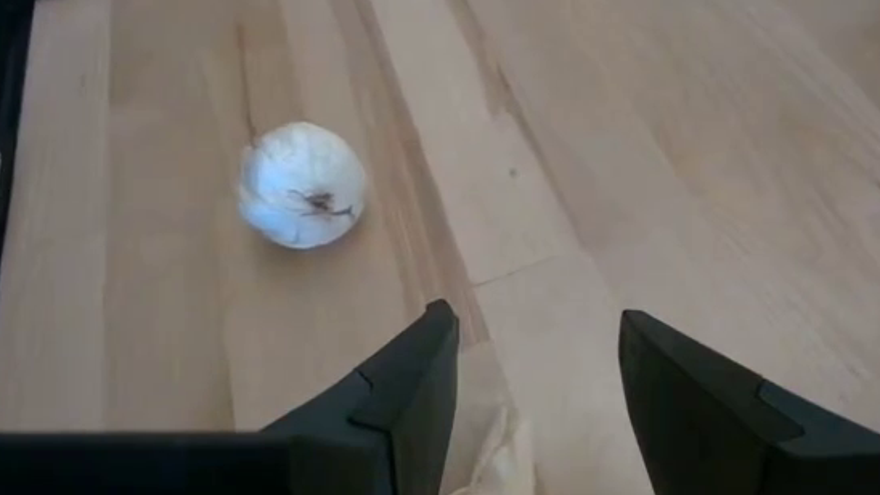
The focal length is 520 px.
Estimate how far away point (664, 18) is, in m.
0.253
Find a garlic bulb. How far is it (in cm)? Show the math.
Position in the image: (302, 184)
Endpoints: (240, 186), (366, 186)
Apparent size = 366 - 240 = 126 px
True size ~ 4.4 cm
Distance from the camera = focal length * true size / apparent size = 520 * 4.4 / 126 = 18.2 cm
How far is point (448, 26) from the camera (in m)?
0.264
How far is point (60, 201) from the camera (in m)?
0.233
